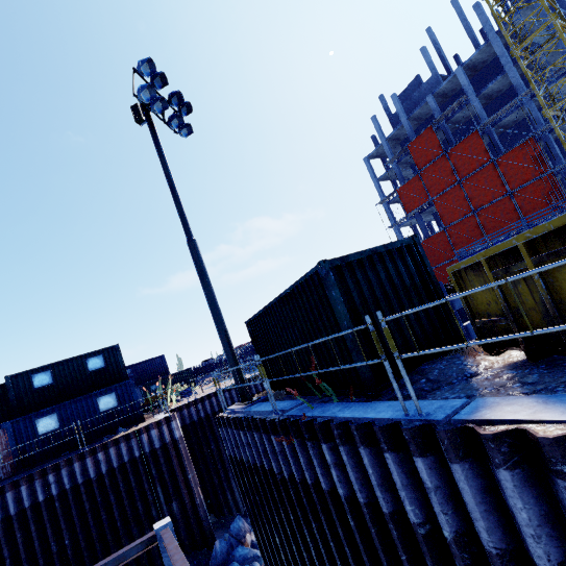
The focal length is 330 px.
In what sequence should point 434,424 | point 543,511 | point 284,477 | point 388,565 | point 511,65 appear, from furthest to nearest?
point 511,65 > point 284,477 > point 388,565 > point 434,424 > point 543,511

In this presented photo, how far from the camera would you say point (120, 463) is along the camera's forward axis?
15671 mm

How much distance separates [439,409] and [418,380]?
1.51 m

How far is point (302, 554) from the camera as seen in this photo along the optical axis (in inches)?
295

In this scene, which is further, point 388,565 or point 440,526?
point 388,565

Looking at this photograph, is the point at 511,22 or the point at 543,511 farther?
the point at 511,22

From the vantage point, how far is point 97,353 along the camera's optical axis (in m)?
21.0

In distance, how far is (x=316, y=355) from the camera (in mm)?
7319

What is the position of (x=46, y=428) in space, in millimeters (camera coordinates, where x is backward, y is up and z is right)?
(-16637, -7547, -12205)

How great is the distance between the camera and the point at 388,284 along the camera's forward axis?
6.62 m

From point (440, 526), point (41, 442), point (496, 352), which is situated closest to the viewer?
point (440, 526)

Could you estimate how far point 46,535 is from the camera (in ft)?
44.6

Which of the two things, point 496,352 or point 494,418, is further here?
point 496,352

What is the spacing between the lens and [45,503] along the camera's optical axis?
13.9m

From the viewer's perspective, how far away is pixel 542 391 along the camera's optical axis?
3.66 m

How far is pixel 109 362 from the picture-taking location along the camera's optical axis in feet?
69.4

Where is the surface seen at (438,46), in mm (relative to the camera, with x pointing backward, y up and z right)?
(-48649, 32986, 21700)

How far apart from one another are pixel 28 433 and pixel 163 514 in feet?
26.0

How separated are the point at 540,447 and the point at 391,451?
1844mm

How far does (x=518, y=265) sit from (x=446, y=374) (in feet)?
6.68

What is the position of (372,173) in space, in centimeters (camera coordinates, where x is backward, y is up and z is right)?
(-5233, 1669, 1374)

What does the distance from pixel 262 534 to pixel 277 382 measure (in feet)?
14.5

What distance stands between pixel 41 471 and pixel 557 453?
1875cm
